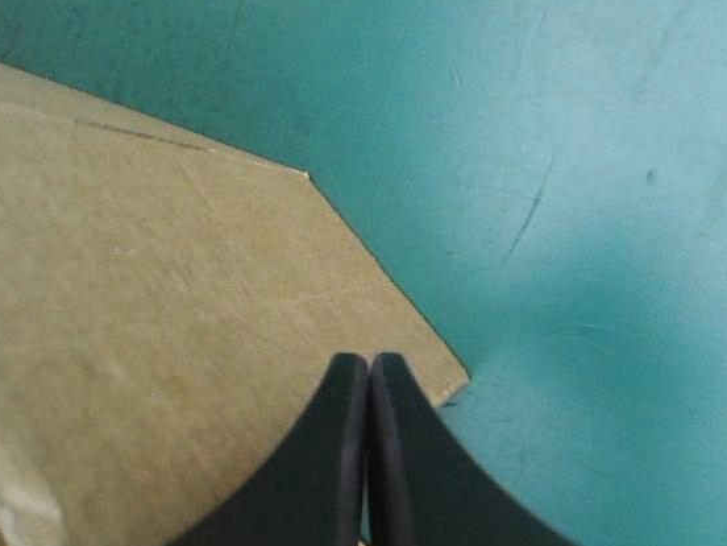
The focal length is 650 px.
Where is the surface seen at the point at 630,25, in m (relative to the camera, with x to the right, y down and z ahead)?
(0.091, -0.084, 0.219)

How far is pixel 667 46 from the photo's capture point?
0.215 meters

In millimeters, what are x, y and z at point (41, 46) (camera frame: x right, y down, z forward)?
(-154, -108, 306)

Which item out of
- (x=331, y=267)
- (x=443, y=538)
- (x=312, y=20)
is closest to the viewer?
(x=443, y=538)

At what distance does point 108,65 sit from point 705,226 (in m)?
0.254

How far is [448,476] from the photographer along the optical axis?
0.081 meters

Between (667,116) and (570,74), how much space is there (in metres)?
0.035

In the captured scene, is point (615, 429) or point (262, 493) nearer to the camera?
point (262, 493)

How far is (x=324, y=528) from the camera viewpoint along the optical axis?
0.227 feet

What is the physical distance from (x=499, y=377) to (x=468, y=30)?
0.127 meters

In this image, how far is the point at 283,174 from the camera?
24.1cm

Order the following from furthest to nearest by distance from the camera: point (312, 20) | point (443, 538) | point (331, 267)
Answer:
point (312, 20) → point (331, 267) → point (443, 538)

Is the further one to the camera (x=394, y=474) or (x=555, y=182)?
(x=555, y=182)

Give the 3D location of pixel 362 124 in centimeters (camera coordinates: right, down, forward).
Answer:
(0.0, -5.8, 25.3)

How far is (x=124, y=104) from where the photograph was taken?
29.1 cm

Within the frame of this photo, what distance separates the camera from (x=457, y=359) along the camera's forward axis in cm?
24.2

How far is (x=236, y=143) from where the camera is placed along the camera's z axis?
0.891 ft

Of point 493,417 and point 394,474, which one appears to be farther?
point 493,417

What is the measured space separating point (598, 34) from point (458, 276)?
9.7 cm

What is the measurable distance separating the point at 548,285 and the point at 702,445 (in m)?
0.068

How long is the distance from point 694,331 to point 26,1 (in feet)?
1.059

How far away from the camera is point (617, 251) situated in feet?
0.729

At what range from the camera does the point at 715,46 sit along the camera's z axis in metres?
0.210
